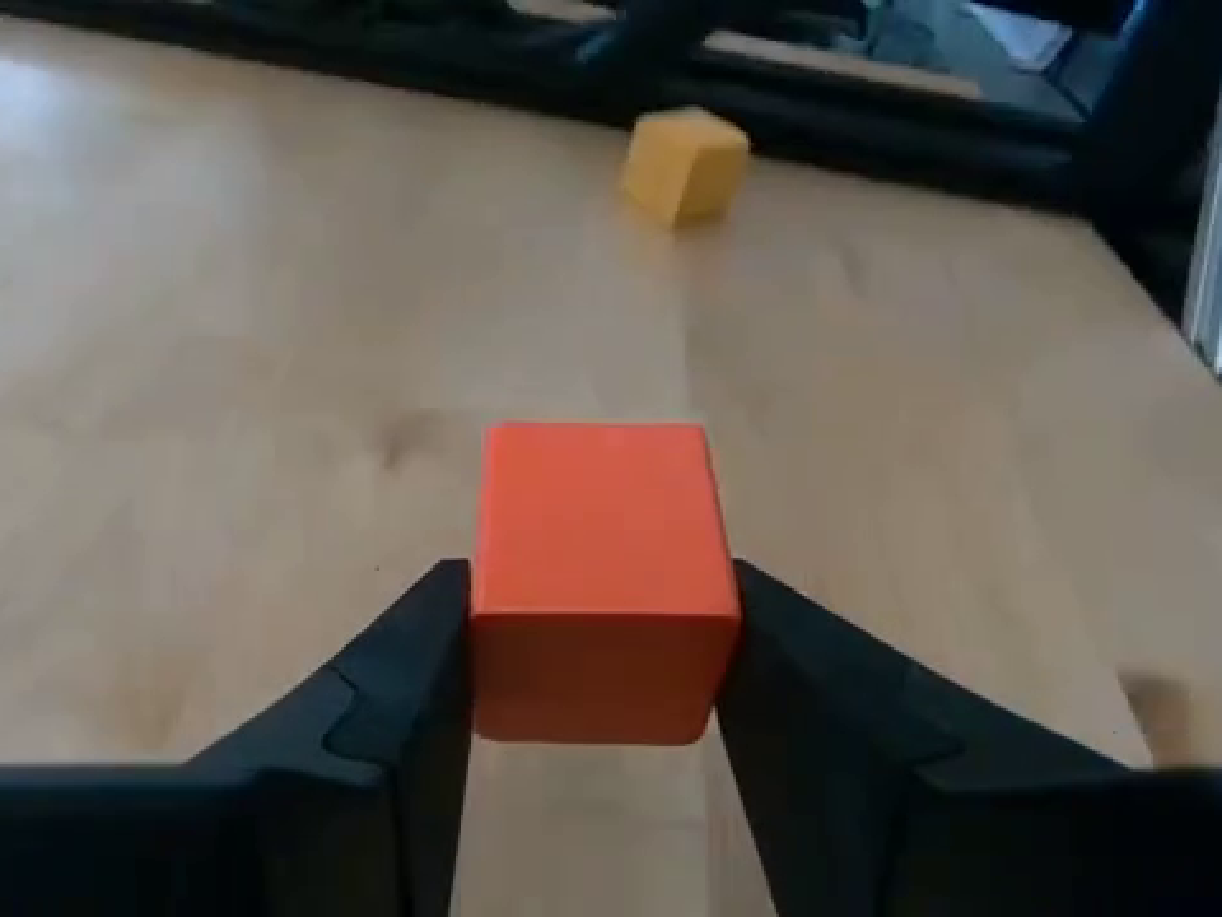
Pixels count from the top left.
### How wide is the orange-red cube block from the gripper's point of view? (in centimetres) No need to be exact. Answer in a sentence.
To fit around the orange-red cube block, the fingers should spread 3 centimeters.

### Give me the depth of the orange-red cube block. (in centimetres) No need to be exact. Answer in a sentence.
From the viewpoint of this photo, the orange-red cube block is 9 centimeters away.

